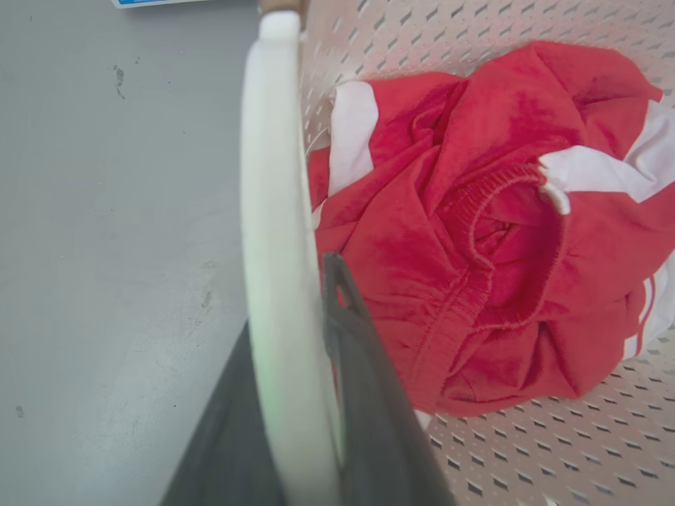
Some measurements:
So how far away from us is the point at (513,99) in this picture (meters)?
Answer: 0.192 m
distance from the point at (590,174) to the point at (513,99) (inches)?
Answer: 2.4 in
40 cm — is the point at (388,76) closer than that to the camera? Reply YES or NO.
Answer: YES
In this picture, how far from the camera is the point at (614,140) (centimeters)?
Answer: 20.7 cm
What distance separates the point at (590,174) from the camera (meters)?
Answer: 0.197 m
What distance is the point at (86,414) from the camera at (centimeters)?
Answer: 22.8 cm
